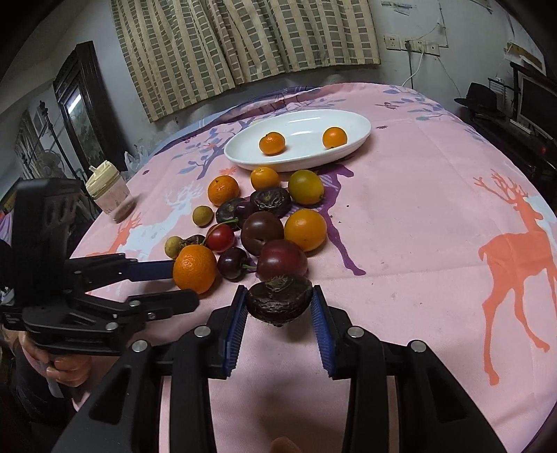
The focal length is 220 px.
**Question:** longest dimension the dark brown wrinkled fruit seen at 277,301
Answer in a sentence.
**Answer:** Measured end to end, the dark brown wrinkled fruit seen at 277,301 is approximately 0.036 m.

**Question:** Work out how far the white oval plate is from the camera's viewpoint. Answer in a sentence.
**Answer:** The camera depth at the white oval plate is 0.397 m.

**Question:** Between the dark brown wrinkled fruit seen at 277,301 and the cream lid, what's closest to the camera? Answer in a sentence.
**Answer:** Measured from the camera, the closer of the dark brown wrinkled fruit seen at 277,301 and the cream lid is the dark brown wrinkled fruit.

